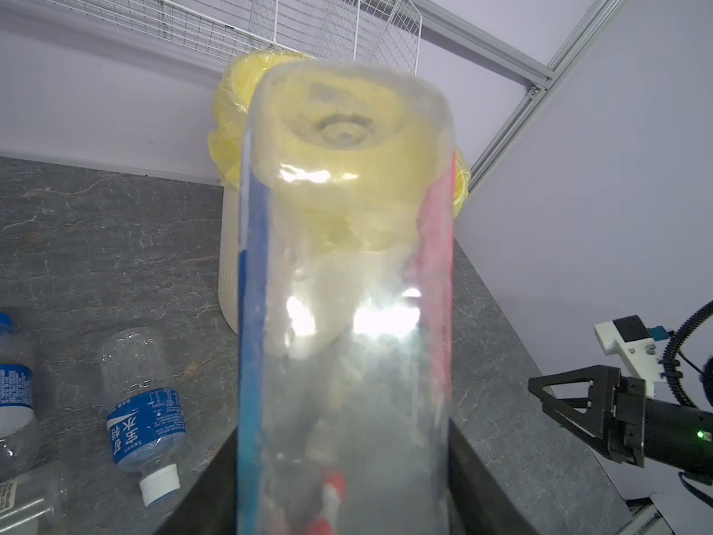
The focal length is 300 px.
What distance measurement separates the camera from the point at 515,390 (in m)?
0.619

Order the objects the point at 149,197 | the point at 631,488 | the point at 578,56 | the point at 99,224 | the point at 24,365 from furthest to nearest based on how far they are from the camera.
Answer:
1. the point at 578,56
2. the point at 631,488
3. the point at 149,197
4. the point at 99,224
5. the point at 24,365

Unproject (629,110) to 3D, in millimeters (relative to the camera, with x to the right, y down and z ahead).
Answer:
(530, -286, 621)

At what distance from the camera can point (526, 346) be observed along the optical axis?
74.1 cm

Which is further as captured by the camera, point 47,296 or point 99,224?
point 99,224

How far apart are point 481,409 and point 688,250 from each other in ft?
1.423

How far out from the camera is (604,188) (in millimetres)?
647

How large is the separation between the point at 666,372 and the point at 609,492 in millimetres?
355

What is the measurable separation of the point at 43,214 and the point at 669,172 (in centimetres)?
103.1

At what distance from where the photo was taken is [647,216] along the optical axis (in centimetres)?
59.3

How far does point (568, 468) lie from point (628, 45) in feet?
2.493

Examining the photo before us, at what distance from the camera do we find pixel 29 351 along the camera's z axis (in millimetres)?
298

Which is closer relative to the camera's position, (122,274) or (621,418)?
(621,418)

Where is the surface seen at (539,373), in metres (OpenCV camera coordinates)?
(0.393, 0.214, 0.683)

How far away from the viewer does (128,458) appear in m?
0.268

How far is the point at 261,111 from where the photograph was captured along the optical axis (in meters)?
0.071

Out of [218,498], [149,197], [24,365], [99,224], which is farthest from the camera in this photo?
[149,197]

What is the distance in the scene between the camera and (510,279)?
2.579ft

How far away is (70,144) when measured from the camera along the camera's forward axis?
1.617ft

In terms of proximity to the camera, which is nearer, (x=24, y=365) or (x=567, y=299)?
(x=24, y=365)

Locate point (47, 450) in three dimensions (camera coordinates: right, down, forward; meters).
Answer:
(-0.306, 0.169, 0.283)

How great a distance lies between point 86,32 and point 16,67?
0.112 metres

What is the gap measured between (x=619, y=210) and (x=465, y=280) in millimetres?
319
